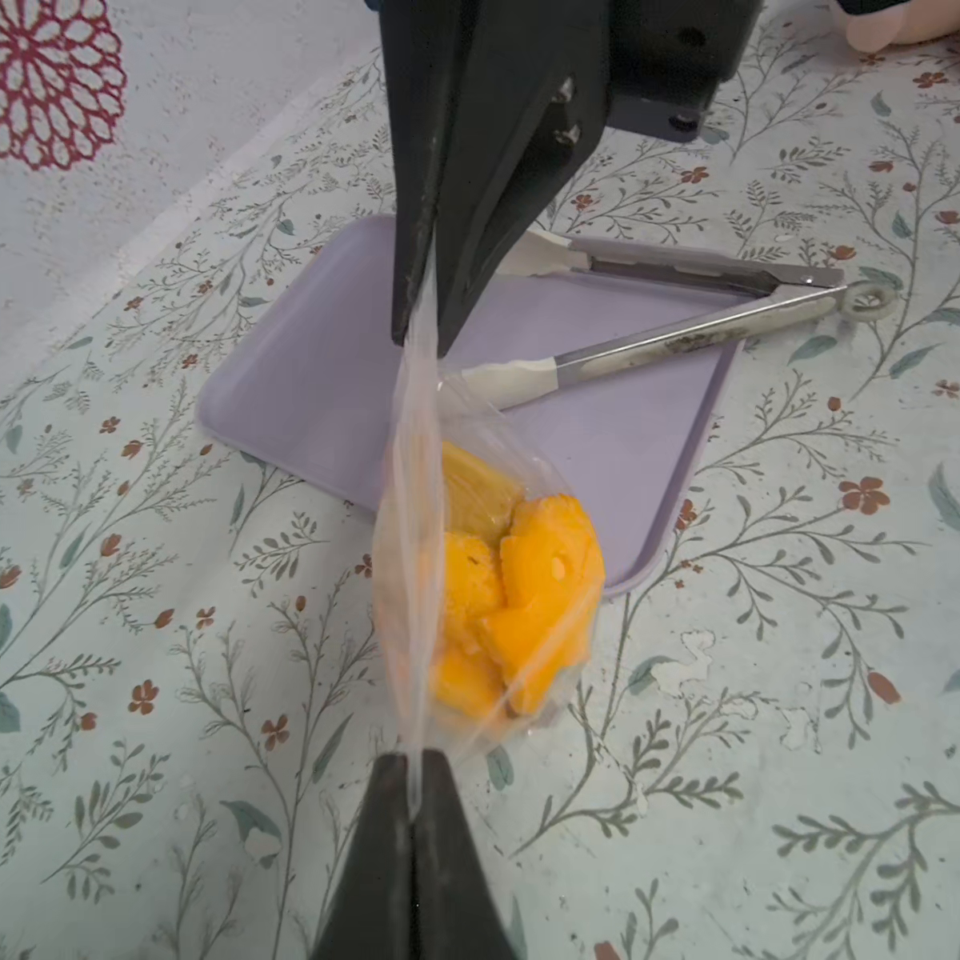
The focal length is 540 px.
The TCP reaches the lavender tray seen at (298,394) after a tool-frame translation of 82 millimeters to the left, 26 millimeters down and 271 millimeters forward.
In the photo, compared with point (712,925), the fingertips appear higher.
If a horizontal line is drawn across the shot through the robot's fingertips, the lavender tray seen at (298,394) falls above it.
